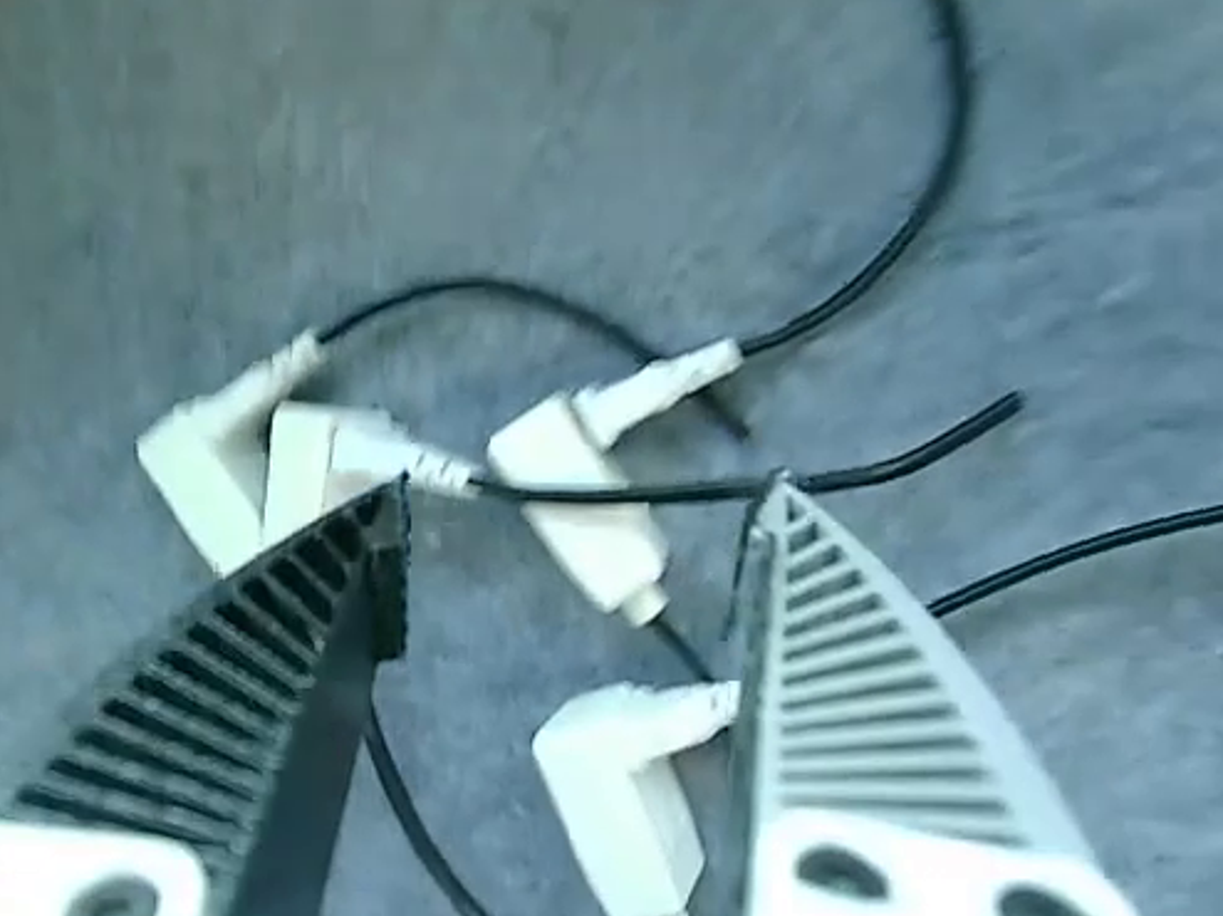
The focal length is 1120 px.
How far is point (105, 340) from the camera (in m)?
0.341
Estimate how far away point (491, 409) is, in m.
0.294
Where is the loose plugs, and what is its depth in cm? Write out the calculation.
Pixel: (622, 808)
Edge pixels: (597, 900), (643, 687)
Size in pixels = sqrt((643 - 597)^2 + (900 - 687)^2) = 218 px
Actual size ≈ 5.1 cm
Distance = focal length * actual size / size in pixels = 1120 * 5.1 / 218 = 26.2 cm
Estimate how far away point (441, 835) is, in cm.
30.8
